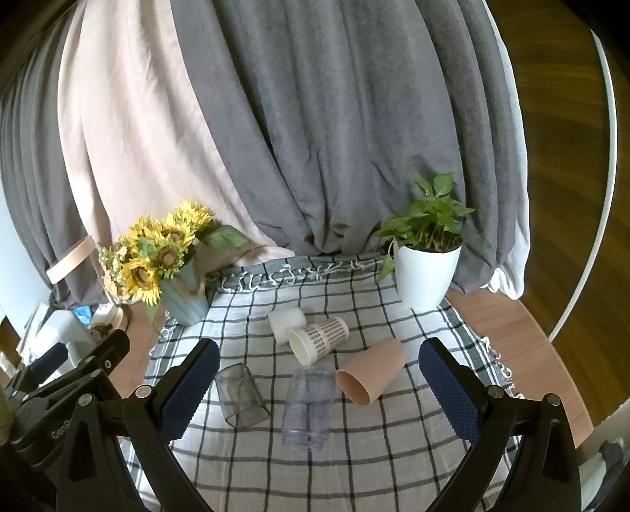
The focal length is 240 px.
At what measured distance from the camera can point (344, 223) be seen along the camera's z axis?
20.49 inches

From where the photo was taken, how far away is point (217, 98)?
338mm

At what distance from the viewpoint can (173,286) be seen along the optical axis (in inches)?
16.89

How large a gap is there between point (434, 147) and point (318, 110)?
22.4 centimetres

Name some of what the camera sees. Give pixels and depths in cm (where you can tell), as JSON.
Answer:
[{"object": "clear plastic cup", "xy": [308, 408]}, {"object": "patterned paper cup", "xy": [319, 340], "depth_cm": 36.2}, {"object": "pink cup", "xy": [372, 376], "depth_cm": 29.1}, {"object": "smoky grey glass", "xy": [241, 395]}, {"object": "sunflower vase", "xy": [173, 276]}, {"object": "white cup", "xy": [286, 321], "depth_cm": 41.9}]

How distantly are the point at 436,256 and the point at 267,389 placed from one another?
0.343 m

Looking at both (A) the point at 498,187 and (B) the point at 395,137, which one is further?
(B) the point at 395,137

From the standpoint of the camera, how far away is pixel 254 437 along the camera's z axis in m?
0.282

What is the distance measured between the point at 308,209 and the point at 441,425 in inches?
18.94

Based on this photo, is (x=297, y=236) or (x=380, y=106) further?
(x=297, y=236)

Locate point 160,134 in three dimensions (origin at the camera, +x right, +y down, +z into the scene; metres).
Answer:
(-0.359, -0.308, 0.406)

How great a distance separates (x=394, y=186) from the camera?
453 millimetres

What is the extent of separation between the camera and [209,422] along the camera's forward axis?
300 millimetres

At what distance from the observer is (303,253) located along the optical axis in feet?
1.948

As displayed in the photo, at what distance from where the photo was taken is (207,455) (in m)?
0.251

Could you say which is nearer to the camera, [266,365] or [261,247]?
[266,365]

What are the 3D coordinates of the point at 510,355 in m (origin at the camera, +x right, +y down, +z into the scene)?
(0.357, 0.162, 0.313)

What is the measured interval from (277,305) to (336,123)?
0.392m
